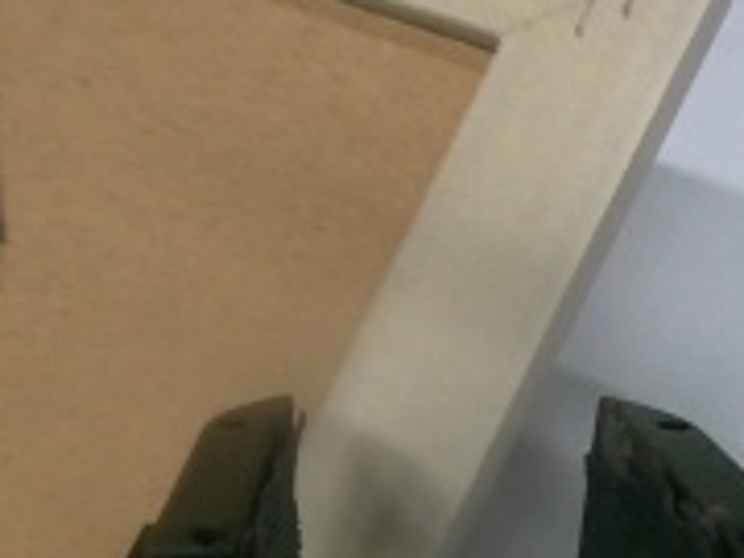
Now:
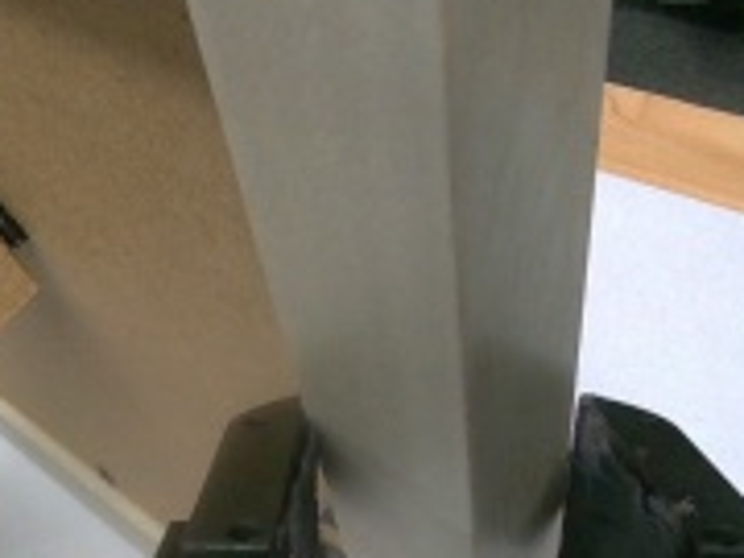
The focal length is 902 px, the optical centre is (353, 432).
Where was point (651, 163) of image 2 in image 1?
out of view
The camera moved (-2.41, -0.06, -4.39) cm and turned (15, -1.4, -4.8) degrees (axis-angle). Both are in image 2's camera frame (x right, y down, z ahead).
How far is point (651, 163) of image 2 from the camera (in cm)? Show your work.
In image 1: out of view, so can't triangulate
Estimated depth ≈ 38.2 cm
